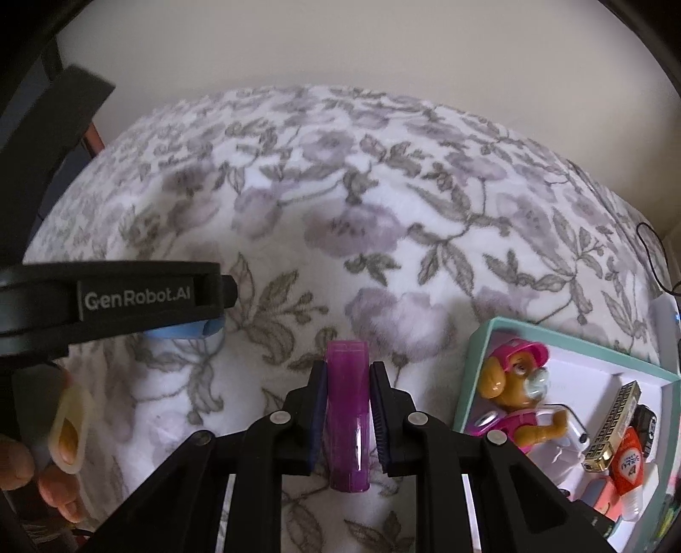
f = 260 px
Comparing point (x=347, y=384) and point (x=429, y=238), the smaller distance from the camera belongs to point (x=347, y=384).
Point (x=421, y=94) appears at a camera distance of 11.6 inches.
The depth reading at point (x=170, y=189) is 8.9 inches.
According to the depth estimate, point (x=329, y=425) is 4.5 inches from the camera.
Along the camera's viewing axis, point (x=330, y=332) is 6.0 inches out.
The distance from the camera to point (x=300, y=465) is 2.5 inches.
